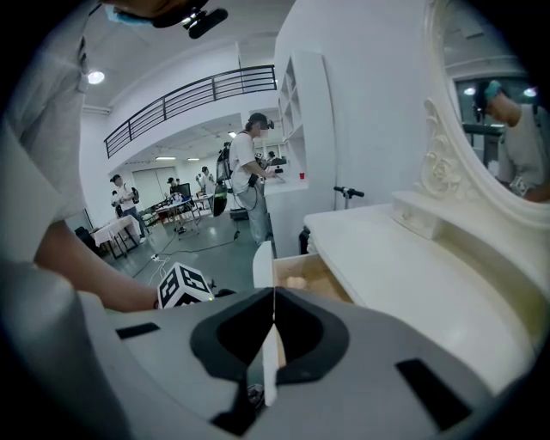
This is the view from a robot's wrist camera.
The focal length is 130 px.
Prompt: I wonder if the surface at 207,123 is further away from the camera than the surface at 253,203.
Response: yes

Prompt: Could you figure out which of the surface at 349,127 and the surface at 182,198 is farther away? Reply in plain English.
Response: That's the surface at 182,198.

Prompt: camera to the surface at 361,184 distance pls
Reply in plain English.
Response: 0.69 m from the camera.

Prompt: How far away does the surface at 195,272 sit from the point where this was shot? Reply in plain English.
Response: About 0.21 m from the camera.

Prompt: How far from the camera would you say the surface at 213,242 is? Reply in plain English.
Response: It's about 1.91 m away.

